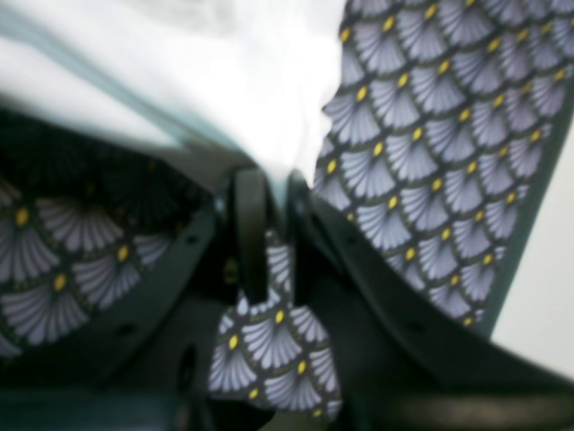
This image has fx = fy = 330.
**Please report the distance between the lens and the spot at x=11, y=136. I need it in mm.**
123 millimeters

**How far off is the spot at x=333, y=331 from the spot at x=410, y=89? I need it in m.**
0.140 meters

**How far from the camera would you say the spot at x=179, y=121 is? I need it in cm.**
11.4 centimeters

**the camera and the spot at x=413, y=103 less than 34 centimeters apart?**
yes

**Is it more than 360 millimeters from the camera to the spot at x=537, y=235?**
no

